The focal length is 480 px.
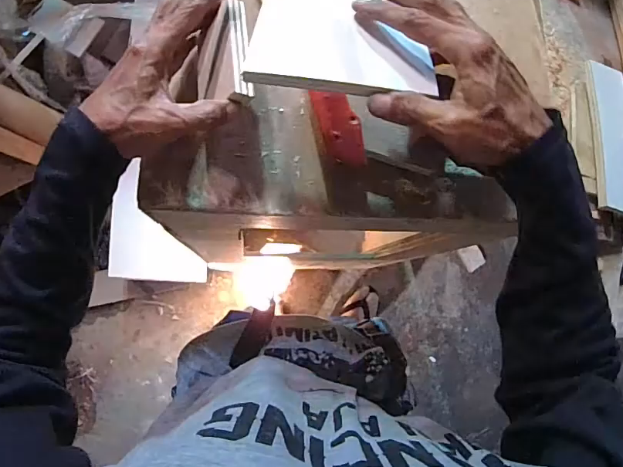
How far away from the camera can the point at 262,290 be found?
1.34 metres

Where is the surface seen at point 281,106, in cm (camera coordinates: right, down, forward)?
(-2.4, -10.7, 39.1)

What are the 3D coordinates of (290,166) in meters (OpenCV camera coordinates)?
(-0.017, -0.055, 0.386)

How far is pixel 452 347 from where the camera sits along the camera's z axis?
140.6 cm

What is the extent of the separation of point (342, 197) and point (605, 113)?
38.1 cm

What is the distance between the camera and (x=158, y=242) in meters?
1.18

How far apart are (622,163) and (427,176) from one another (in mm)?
321

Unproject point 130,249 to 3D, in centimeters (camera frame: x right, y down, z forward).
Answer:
(-46.3, 4.9, 116.3)

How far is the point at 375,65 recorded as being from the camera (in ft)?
0.98

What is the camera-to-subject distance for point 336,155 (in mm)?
367

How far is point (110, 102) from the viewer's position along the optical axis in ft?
0.94

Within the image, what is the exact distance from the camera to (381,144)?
1.261ft

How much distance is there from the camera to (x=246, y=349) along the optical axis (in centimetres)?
47.4

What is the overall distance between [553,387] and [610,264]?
294 mm

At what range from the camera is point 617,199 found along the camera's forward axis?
0.50 m
